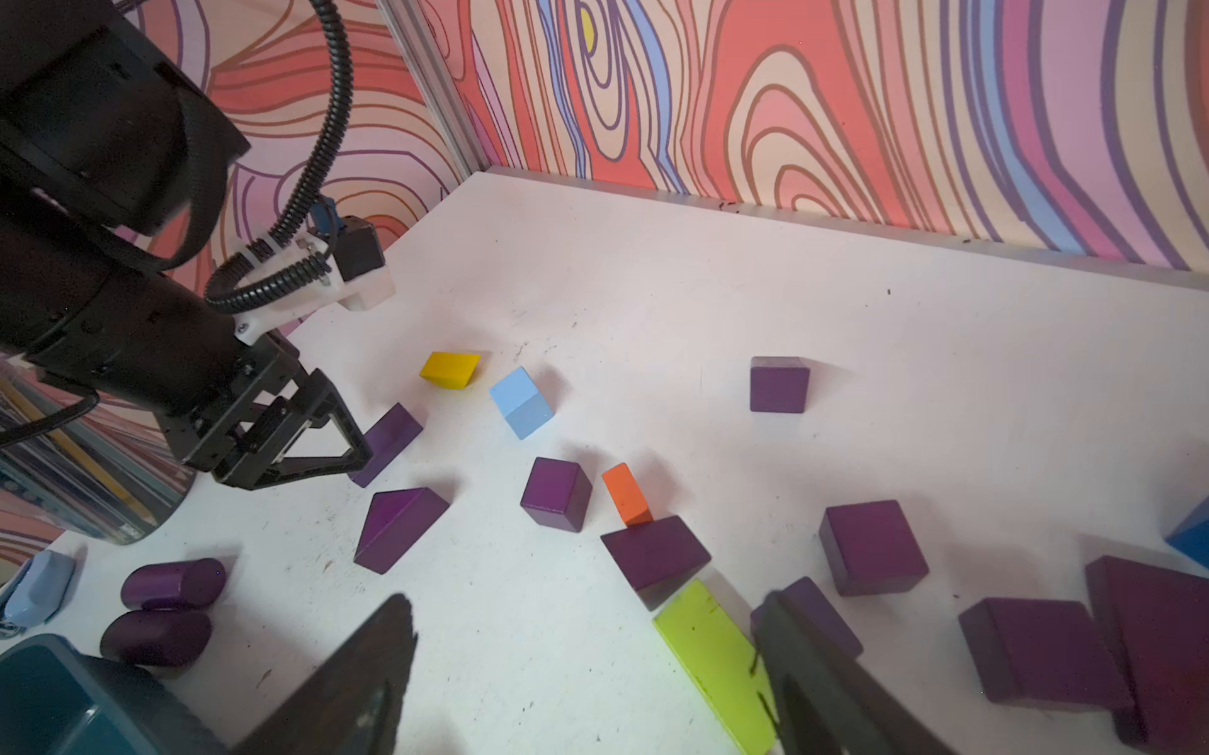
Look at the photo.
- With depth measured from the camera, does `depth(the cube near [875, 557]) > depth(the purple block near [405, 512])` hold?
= no
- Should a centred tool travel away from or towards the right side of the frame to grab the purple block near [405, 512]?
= away from
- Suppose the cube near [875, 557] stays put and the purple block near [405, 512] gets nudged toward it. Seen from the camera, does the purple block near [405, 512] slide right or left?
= right
